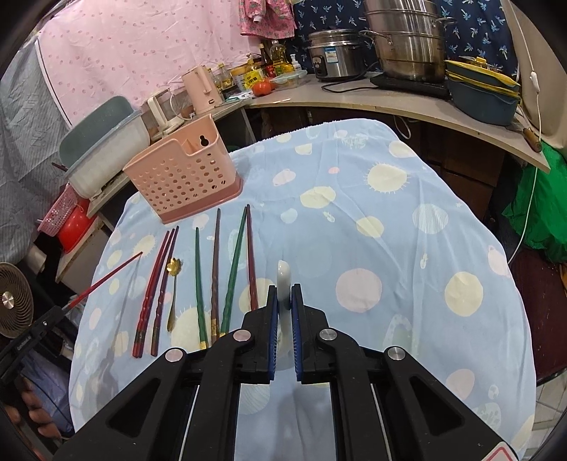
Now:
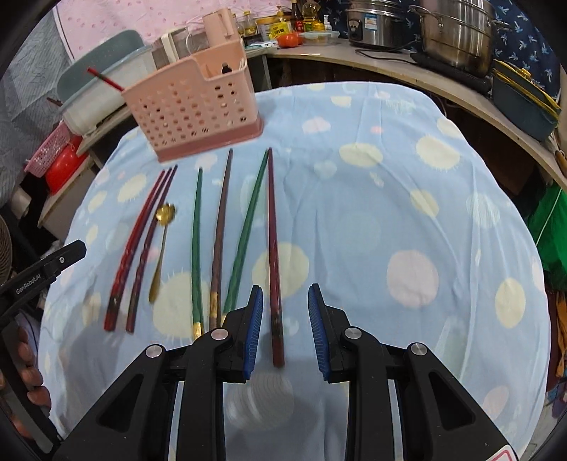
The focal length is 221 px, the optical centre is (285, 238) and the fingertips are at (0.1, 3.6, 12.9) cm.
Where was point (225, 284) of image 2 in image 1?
[221, 312]
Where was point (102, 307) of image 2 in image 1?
[130, 341]
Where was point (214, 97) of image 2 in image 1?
[198, 168]
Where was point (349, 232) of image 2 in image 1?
[306, 263]
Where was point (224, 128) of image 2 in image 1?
[210, 192]
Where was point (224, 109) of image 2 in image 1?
[207, 176]
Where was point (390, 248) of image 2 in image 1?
[339, 269]
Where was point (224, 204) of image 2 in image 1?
[217, 254]
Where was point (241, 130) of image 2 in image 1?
[224, 191]
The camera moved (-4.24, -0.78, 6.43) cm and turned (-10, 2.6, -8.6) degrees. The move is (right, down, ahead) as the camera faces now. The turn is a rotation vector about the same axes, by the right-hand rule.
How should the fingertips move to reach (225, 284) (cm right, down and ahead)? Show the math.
In image 1: (221, 312)
Lens distortion: too large to triangulate
Estimated depth ≈ 17.5 cm
Right of the camera ≈ -5.0 cm
Down from the camera ≈ 3.8 cm
From the fingertips = (right, down, depth) − fingertips = (-5.0, 3.8, 17.5) − (0.1, 3.6, 12.9) = (-5.1, 0.2, 4.6) cm
If I closed now, would that point be between the fingertips? no
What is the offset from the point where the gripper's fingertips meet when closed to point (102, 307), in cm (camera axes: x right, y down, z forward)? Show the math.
In image 1: (130, 341)
Lens distortion: too large to triangulate
Estimated depth ≈ 17.7 cm
Right of the camera ≈ -20.8 cm
Down from the camera ≈ 7.9 cm
From the fingertips = (right, down, depth) − fingertips = (-20.8, 7.9, 17.7) − (0.1, 3.6, 12.9) = (-20.9, 4.3, 4.8) cm
If I closed now, would that point be between the fingertips? no
